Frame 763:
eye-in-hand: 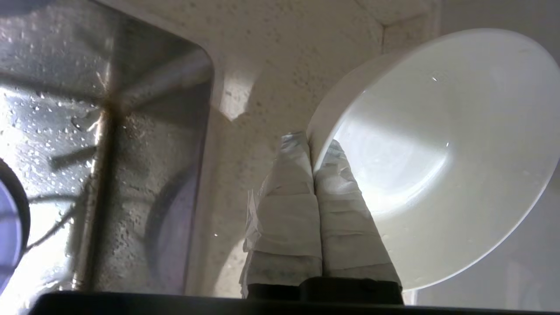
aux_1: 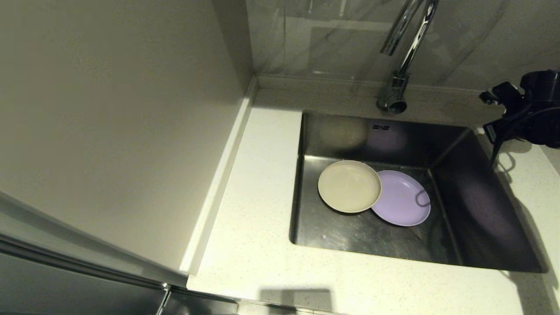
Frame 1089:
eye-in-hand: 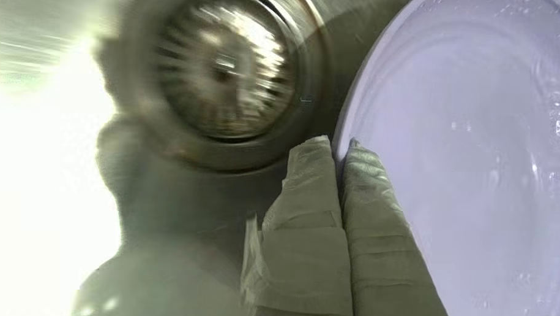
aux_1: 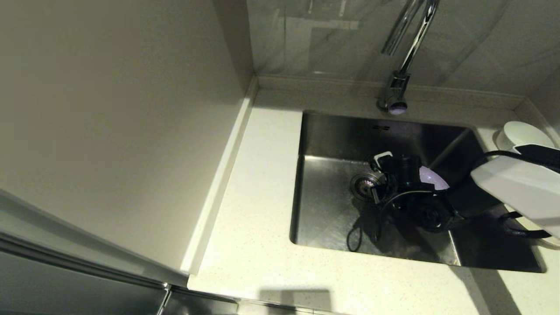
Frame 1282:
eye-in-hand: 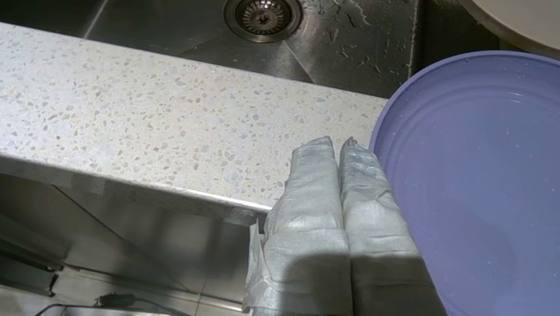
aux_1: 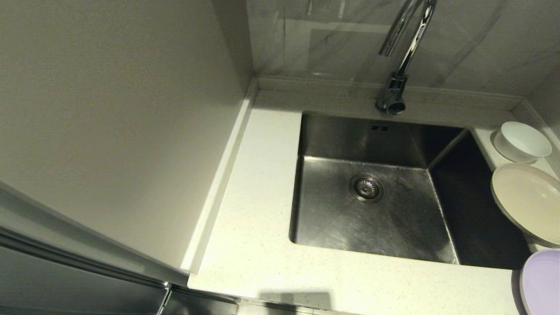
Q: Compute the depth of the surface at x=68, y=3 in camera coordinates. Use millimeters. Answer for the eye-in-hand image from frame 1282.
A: About 548 mm
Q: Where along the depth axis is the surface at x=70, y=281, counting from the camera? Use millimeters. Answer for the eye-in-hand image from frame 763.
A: About 326 mm
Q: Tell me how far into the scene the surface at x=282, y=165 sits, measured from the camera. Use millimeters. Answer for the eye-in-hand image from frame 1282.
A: About 250 mm
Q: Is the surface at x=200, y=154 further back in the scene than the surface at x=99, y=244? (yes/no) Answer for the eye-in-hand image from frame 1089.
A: Yes
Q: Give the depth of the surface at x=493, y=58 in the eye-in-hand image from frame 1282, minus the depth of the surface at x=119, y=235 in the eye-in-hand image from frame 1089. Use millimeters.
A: 50 mm
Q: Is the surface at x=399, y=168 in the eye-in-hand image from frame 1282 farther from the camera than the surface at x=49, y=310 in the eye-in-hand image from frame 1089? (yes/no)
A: Yes
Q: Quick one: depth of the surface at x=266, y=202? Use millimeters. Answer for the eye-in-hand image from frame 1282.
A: About 239 mm
